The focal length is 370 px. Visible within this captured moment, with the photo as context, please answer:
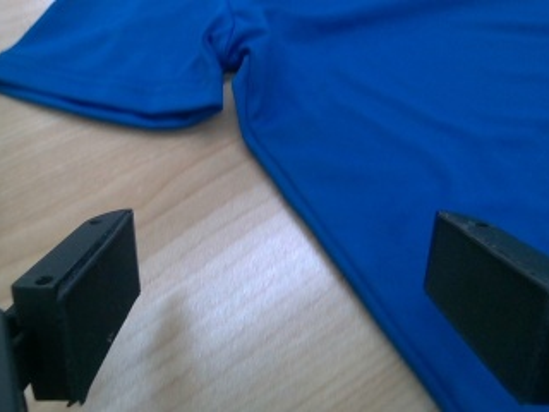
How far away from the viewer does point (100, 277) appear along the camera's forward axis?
7.4 cm

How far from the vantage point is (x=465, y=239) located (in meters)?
0.09

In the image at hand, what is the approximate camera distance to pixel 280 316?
120 mm

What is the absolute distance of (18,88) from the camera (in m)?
0.16

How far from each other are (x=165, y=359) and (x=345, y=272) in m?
0.07

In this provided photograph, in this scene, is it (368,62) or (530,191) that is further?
(368,62)

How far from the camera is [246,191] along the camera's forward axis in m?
0.14

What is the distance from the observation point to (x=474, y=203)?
14.5 centimetres

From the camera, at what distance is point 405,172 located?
0.494 feet

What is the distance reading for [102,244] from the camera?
0.08 meters

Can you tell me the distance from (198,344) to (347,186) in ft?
0.26

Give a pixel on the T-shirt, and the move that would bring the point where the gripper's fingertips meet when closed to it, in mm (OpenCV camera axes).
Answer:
(417,129), offset (58, -39, 48)

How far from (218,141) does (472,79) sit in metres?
0.12

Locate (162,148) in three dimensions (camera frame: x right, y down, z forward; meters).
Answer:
(-0.047, -0.024, 0.152)

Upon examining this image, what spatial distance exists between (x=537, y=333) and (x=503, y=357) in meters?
0.01

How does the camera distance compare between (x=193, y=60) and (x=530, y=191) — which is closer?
(x=530, y=191)

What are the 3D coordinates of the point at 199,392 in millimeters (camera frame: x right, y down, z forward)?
(-22, 55, 108)

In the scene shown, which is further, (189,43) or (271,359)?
(189,43)
